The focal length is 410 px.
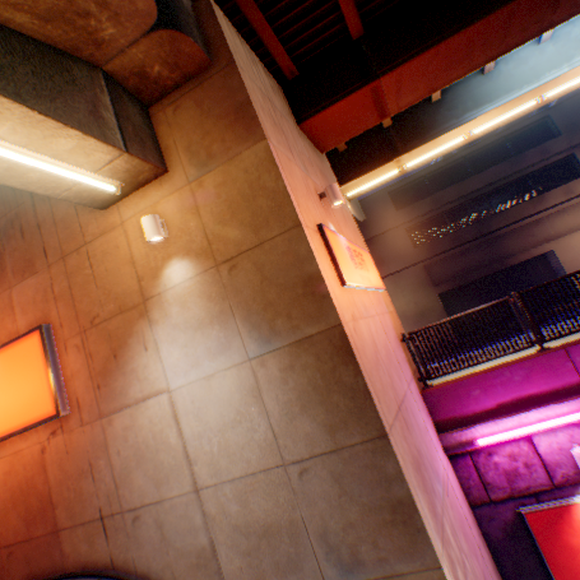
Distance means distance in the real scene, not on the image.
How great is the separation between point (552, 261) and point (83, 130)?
30.1 m

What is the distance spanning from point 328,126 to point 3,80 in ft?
24.9

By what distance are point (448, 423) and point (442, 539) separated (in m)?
3.66

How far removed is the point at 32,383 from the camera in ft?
24.3

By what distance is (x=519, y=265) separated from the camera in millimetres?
28847

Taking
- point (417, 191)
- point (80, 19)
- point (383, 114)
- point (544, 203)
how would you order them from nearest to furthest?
point (80, 19) < point (383, 114) < point (544, 203) < point (417, 191)

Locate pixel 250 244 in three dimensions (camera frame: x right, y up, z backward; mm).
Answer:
(-614, 725, -6155)

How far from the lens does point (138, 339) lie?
22.4 feet

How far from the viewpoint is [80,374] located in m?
7.26

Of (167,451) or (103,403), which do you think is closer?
(167,451)

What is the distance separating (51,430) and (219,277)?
14.2 ft

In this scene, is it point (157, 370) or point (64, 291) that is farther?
point (64, 291)

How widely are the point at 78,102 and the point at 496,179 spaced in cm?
2840

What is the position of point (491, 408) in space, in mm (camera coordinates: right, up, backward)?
(4130, -2382, -8915)

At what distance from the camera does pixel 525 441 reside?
28.4 ft

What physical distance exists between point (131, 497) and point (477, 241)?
26.8 m

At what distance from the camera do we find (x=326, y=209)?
8.42 meters

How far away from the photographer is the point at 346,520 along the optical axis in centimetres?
562

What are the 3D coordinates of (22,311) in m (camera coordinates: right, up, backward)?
(-5.24, -0.39, -7.83)

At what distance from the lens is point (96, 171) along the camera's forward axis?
19.4 feet

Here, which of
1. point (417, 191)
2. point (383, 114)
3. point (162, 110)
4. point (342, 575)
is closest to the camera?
point (342, 575)

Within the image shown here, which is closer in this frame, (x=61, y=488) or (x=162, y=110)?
(x=162, y=110)

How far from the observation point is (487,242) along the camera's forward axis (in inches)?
1102
